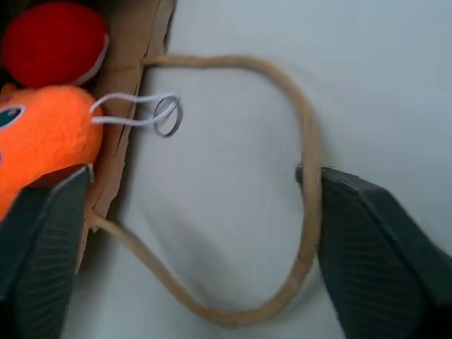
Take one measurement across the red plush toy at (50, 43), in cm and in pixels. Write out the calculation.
Physical size: about 5.4 cm
Edge pixels: (2, 48), (107, 38)
Apparent size = sqrt((107 - 2)^2 + (48 - 38)^2) = 105 px
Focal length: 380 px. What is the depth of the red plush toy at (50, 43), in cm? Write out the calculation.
Depth = focal length * physical size / apparent size = 380 * 5.4 / 105 = 19.5 cm
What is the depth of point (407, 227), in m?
0.07
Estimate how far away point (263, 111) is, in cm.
13.2
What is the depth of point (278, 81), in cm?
12.8
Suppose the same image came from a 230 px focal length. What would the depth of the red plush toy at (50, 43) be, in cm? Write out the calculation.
Depth = focal length * physical size / apparent size = 230 * 5.4 / 105 = 11.8 cm
